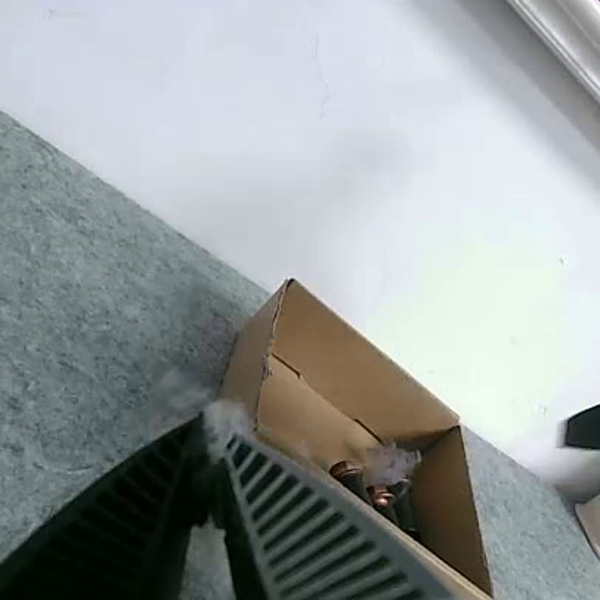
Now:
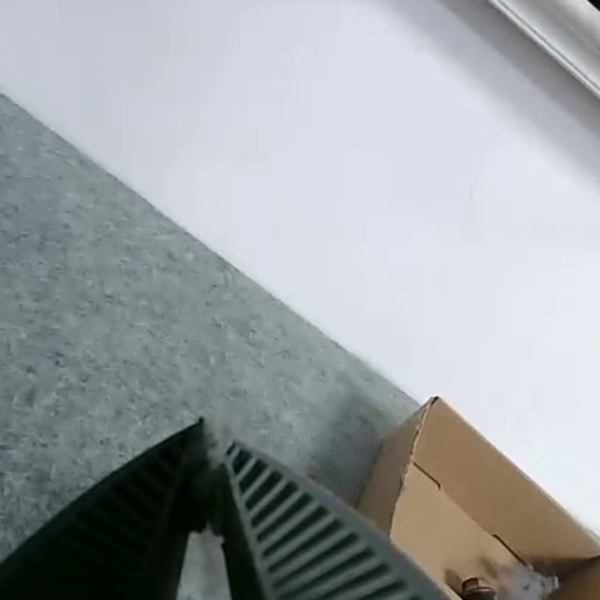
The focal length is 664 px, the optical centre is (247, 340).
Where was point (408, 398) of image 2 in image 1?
[258, 288]
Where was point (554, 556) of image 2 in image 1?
[415, 431]
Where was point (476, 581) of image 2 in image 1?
[344, 464]
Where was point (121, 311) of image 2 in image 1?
out of view
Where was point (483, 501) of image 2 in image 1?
[343, 385]
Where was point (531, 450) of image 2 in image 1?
[381, 334]
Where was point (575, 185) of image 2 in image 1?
[421, 42]
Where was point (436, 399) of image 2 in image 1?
[292, 281]
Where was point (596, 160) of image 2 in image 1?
[442, 12]
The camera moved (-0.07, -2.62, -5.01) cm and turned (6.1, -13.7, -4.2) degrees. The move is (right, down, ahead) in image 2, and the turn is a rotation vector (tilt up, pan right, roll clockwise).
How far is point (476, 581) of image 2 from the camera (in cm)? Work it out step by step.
Same point in image 1: (344, 464)
Lens distortion: small
Without the rotation = (344, 464) rotated by (-6.1, 13.7, 4.2) degrees = (507, 564)
Disparity in x = 507 - 476 = 31 px
Pixels from centre = 507 - 247 = 260 px
Depth = (focal length * move right - pixels from centre * move ahead) / disparity = (664 * (-0.07) - 260 * (-5.01)) / 31 = (-46.48 - (-1302.6)) / 31 = 1256.12 / 31 = 40.5 cm
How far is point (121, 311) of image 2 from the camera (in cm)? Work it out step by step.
Same point in image 1: out of view, so can't triangulate
Depth by eye ~ 39.6 cm
